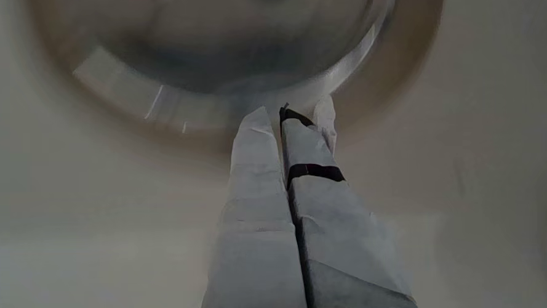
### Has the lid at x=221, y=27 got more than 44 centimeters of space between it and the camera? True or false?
False

